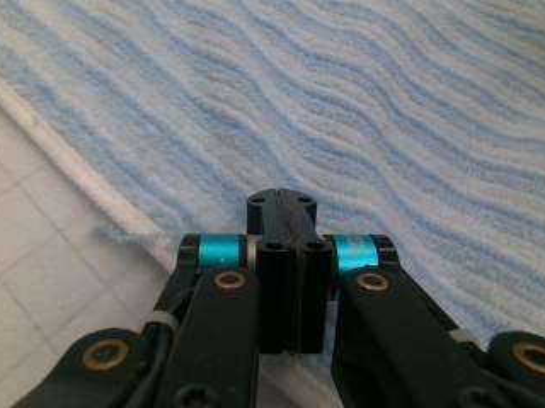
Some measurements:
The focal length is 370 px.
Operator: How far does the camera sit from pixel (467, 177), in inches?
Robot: Estimated at 5.6 inches.
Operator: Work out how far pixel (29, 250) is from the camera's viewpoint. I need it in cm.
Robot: About 10.2 centimetres.
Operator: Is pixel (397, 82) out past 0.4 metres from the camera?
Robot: no
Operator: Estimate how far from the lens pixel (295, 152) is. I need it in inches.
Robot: Maybe 5.3 inches.
